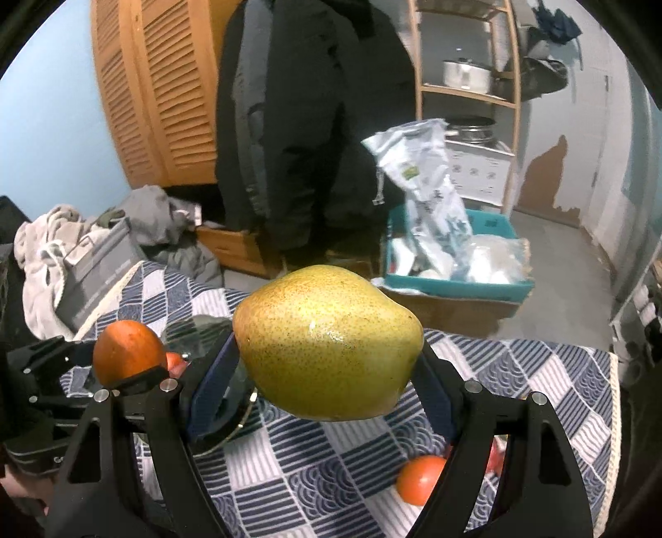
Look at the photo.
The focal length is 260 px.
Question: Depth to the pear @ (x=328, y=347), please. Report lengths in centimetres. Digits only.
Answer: 8.4

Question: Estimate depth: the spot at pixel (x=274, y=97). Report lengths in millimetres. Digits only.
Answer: 448

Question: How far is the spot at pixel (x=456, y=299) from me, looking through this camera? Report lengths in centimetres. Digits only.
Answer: 48.1

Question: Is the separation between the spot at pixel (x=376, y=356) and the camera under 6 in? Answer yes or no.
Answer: Yes.

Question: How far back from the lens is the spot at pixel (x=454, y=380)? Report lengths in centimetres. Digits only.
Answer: 7.4

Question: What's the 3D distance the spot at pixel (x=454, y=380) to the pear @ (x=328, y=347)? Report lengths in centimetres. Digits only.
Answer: 4.7

